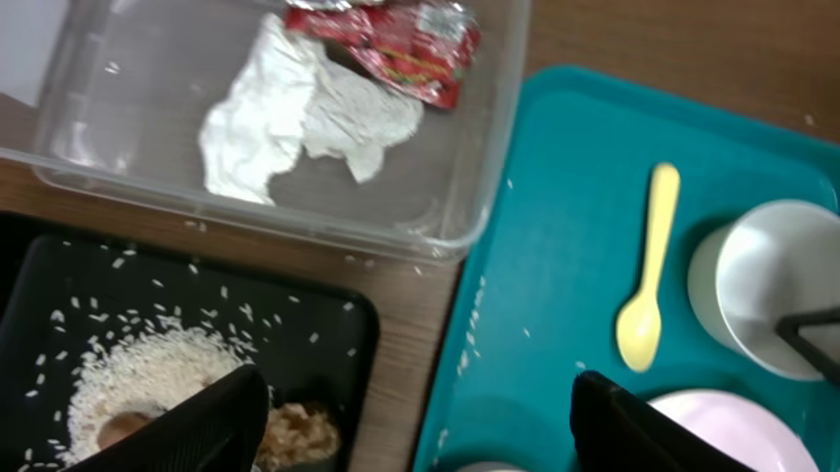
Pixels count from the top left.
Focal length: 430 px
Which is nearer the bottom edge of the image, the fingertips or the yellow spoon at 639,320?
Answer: The fingertips.
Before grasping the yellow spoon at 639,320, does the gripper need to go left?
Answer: No.
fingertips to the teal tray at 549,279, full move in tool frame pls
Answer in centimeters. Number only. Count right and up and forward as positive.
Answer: 9.8, -10.0, 20.7
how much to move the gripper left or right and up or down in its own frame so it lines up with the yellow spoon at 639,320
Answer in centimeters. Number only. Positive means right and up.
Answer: 16.3, -12.2
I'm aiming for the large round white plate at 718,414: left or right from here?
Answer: right
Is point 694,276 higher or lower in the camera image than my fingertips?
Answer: Higher.
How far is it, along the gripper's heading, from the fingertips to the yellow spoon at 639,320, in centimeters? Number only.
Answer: 18.5
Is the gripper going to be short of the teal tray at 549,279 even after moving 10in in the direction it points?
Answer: No.
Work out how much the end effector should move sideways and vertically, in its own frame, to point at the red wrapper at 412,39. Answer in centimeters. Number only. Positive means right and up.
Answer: -0.6, 6.5
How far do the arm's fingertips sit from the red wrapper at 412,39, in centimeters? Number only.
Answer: 27.8
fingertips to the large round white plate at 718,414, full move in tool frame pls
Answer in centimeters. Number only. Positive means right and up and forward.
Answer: 22.3, -18.6, 15.5
